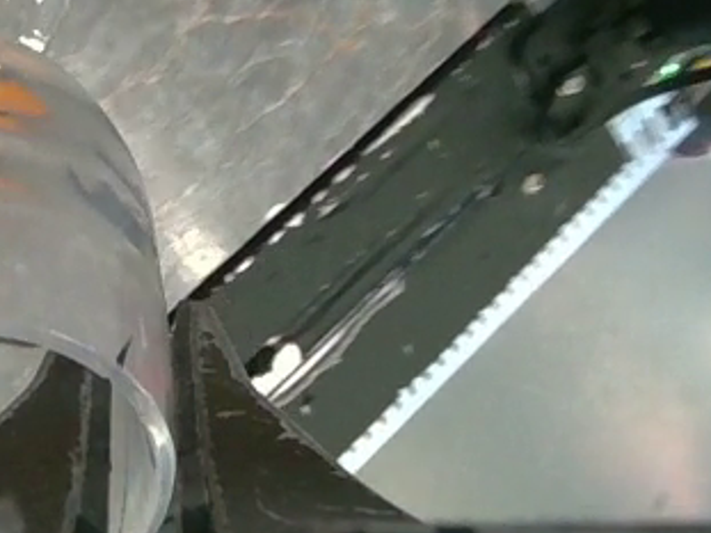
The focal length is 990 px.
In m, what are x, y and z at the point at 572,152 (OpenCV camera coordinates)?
(0.112, -0.062, 0.555)

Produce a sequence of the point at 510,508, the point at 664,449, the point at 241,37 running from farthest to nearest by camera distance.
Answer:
the point at 664,449 > the point at 510,508 > the point at 241,37

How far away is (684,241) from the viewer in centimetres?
61.3

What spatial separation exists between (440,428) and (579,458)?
0.332ft

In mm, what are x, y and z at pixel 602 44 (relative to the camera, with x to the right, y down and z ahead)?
(124, -116, 536)

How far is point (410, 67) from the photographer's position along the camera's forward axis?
494mm

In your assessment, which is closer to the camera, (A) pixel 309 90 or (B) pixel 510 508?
(A) pixel 309 90

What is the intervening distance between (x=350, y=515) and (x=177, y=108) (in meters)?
0.375

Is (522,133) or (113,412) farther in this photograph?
(522,133)

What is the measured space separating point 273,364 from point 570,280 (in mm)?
184

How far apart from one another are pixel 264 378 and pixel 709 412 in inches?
12.07

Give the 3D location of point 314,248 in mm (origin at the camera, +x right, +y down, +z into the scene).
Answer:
(-22, -9, 481)

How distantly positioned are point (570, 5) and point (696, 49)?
6.7cm

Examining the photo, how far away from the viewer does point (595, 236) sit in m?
0.574

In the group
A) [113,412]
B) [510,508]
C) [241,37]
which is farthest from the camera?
[510,508]

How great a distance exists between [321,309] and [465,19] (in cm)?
16.2

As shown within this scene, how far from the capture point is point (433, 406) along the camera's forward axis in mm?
533

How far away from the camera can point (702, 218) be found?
61.8 cm

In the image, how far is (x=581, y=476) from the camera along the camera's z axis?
59.9cm

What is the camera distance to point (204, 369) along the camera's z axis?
0.113 metres

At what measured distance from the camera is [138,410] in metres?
0.099

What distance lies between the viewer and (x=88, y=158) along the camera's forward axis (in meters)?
0.141
